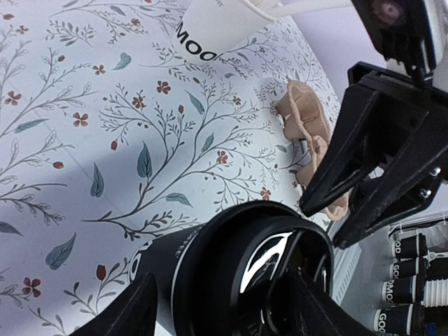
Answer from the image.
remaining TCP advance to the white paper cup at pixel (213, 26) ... 0.187 m
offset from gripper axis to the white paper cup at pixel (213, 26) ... 0.009 m left and 0.121 m up
